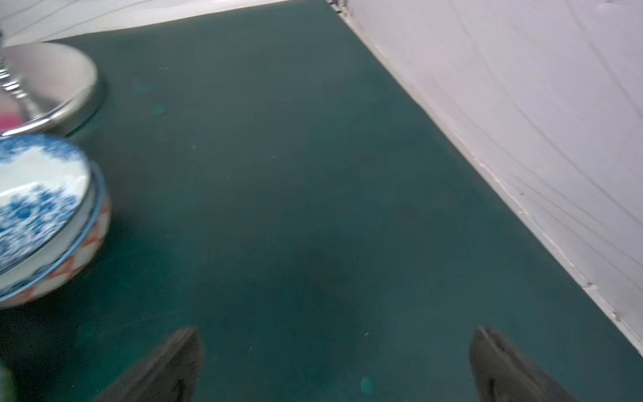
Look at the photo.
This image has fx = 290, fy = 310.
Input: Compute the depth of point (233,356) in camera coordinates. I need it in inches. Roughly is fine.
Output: I'd estimate 9 in.
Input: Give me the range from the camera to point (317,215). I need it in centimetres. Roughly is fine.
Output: Maybe 29 cm.
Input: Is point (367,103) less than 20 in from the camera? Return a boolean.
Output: true
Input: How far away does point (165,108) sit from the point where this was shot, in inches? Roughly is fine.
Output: About 14 in from the camera.
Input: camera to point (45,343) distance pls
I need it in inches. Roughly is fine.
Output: It's roughly 9 in from the lens.
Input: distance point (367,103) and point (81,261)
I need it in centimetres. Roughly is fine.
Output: I'd say 34 cm.
